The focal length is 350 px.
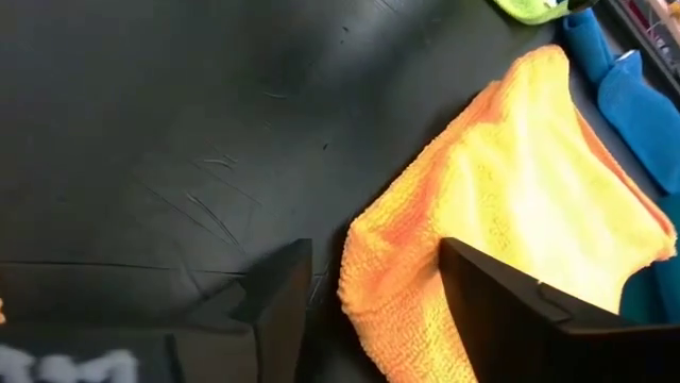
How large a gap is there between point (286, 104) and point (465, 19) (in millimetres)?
150

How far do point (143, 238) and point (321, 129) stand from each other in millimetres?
64

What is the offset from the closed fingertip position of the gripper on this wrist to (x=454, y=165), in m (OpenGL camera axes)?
(0.030, 0.028, -0.014)

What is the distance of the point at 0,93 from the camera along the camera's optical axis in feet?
0.236

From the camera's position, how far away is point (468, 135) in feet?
0.458

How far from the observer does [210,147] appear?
0.096 metres

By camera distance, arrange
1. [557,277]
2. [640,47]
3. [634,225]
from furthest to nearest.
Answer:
[640,47] > [634,225] > [557,277]

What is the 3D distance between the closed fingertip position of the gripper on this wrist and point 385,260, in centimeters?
0.6

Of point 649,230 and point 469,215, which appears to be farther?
point 649,230

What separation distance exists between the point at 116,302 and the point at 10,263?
2.0cm

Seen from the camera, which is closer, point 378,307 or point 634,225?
point 378,307

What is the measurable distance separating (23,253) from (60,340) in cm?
4.7

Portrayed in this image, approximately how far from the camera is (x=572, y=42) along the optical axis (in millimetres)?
320

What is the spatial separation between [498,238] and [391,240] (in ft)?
0.154

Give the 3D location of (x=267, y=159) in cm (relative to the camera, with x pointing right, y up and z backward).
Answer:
(-2.3, 1.0, -10.5)

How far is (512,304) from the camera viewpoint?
68mm

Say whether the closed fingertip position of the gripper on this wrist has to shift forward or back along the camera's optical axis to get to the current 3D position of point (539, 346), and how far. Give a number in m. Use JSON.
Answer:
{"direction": "back", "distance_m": 0.049}

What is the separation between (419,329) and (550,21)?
1.071 feet

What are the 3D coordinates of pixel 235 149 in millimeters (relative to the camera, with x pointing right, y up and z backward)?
(-31, 13, -100)

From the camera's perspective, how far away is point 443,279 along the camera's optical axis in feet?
0.333

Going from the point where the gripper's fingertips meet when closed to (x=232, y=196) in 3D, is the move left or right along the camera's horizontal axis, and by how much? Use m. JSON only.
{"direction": "left", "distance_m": 0.041}

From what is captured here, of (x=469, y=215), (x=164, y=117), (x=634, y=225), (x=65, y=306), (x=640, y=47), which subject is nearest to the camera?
(x=65, y=306)

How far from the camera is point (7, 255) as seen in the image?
0.067 m

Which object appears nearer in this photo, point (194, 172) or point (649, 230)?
point (194, 172)

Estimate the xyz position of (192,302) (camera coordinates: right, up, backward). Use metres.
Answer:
(-0.036, -0.026, -0.083)

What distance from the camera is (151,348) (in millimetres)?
36

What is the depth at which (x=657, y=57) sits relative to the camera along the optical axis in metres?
0.493
